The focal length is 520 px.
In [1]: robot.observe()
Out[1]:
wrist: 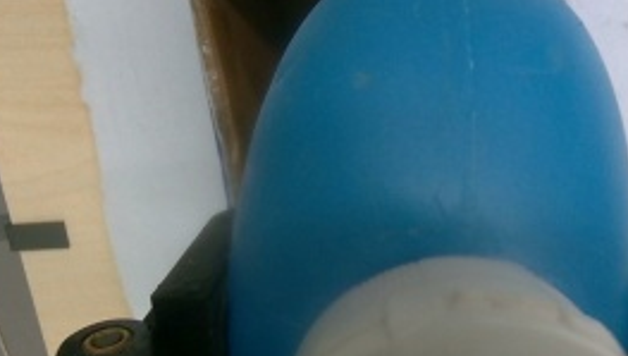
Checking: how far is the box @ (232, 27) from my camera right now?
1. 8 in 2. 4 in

1. 8 in

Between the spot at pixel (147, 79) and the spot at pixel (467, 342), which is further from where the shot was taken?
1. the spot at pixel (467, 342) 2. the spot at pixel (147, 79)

2. the spot at pixel (147, 79)

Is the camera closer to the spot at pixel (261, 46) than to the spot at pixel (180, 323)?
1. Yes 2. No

2. No

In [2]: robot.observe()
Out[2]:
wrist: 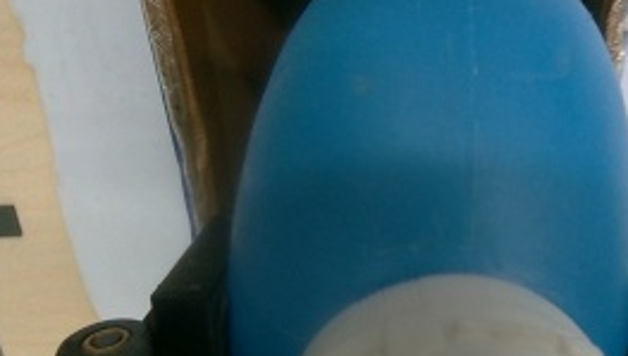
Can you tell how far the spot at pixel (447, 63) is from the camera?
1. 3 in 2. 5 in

1. 3 in

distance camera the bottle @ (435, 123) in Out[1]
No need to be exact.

3 in

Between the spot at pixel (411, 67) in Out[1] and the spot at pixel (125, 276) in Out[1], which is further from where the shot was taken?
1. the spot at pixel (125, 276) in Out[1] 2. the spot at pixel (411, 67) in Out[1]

1. the spot at pixel (125, 276) in Out[1]

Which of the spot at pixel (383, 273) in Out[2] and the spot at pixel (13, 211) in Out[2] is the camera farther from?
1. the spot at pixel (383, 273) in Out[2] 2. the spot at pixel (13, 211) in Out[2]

2. the spot at pixel (13, 211) in Out[2]

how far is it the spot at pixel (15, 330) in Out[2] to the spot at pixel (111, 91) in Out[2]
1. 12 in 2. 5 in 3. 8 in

3. 8 in

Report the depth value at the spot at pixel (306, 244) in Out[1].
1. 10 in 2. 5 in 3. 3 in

3. 3 in

